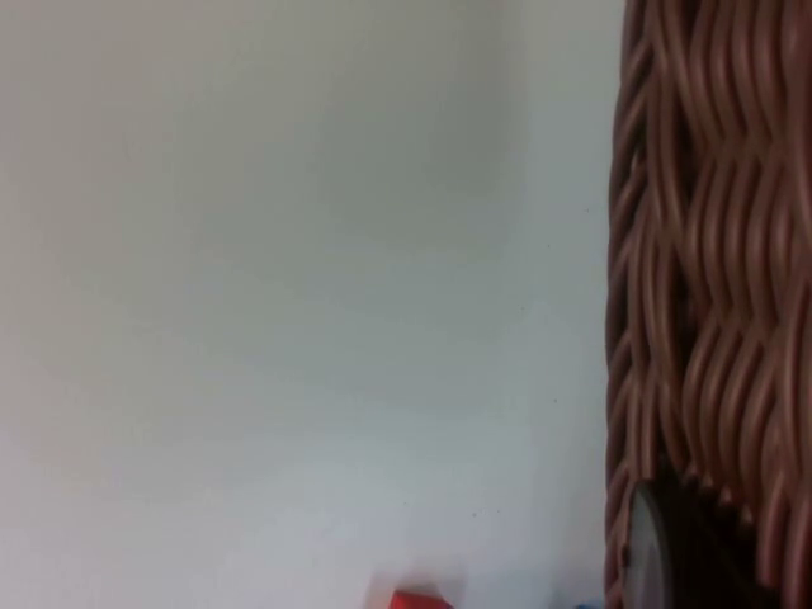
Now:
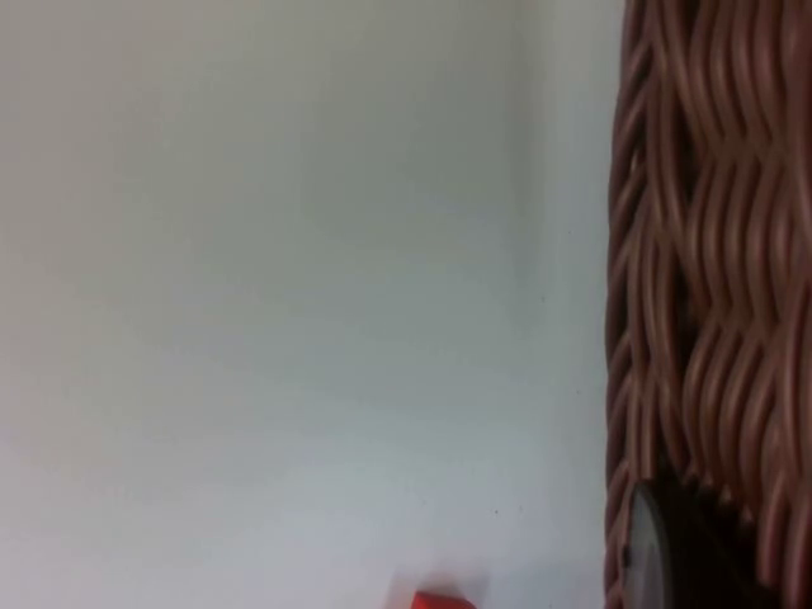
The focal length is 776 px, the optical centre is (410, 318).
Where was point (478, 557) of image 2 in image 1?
[458, 558]
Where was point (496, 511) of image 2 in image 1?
[477, 513]
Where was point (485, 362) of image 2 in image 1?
[468, 365]
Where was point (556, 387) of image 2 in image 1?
[538, 392]
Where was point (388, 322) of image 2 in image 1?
[374, 323]
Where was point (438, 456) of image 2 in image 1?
[420, 456]
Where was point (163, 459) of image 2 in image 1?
[148, 450]
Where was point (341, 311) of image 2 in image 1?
[328, 310]
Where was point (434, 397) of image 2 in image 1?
[417, 398]
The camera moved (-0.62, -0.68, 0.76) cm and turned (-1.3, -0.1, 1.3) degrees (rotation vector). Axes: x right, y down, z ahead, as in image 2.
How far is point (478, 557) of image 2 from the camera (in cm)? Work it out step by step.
Match in image 1: (458, 558)
Lens distortion: small
With the camera's turn undone = (458, 558) rotated by (1.3, 0.1, -1.3) degrees = (464, 538)
Parallax in y = 538 - 557 = -19 px
Pixels from centre = 538 - 318 = 220 px
Depth = (focal length · move down - pixels from centre · move ahead) / parallax = (776 · (-0.68) - 220 · 0.76) / (-19) = (-527.68 - 167.2) / (-19) = -694.88 / (-19) = 36.6 cm
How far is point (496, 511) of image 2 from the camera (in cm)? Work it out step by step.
Match in image 1: (477, 513)
Lens distortion: small
With the camera's turn undone = (477, 513) rotated by (1.3, 0.1, -1.3) degrees = (482, 493)
Parallax in y = 493 - 511 = -18 px
Pixels from centre = 493 - 318 = 175 px
Depth = (focal length · move down - pixels from centre · move ahead) / parallax = (776 · (-0.68) - 175 · 0.76) / (-18) = (-527.68 - 133) / (-18) = -660.68 / (-18) = 36.7 cm
